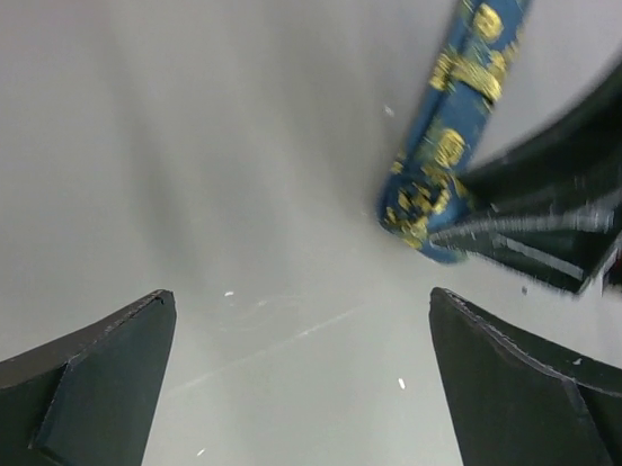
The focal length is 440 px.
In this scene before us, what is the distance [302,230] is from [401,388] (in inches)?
5.41

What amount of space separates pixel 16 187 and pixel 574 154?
268 mm

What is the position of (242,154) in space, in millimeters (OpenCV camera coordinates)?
(-39, -45, 251)

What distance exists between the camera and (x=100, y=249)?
221 mm

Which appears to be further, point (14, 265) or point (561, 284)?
point (561, 284)

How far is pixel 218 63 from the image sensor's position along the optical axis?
0.242 metres

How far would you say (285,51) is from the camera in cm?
25.9

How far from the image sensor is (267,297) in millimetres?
262

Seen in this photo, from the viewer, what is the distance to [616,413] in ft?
0.198

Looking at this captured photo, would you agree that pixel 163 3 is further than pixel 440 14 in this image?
No

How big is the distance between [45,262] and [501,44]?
0.319 meters

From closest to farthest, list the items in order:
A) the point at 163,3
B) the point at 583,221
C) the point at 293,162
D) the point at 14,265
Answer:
the point at 583,221
the point at 14,265
the point at 163,3
the point at 293,162

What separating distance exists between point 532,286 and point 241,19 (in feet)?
0.978

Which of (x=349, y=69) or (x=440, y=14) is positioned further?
(x=440, y=14)

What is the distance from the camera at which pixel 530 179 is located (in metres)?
0.239

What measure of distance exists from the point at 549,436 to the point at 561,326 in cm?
35.6

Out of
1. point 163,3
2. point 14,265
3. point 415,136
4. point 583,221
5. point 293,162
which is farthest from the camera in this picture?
point 415,136

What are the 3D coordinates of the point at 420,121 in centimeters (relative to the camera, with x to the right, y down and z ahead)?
(7.2, -7.4, 29.4)

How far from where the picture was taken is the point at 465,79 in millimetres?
298

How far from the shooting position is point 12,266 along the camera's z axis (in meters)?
0.204

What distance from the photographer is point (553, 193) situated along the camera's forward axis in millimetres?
197

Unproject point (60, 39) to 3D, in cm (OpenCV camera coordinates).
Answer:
(-12.0, -9.3, 20.8)

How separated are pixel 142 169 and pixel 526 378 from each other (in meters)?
0.203
